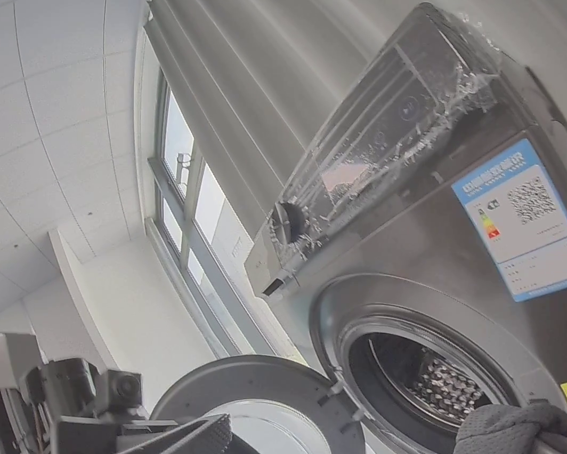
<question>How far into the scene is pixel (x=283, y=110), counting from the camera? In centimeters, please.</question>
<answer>93.4 cm</answer>
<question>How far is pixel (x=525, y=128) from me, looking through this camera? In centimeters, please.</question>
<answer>13.1 cm</answer>
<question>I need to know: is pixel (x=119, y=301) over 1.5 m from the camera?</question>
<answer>yes</answer>
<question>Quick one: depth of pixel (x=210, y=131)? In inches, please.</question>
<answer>55.1 in</answer>
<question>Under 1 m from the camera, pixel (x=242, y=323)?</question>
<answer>no</answer>
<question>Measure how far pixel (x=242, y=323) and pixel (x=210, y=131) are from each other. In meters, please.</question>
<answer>2.048 m</answer>
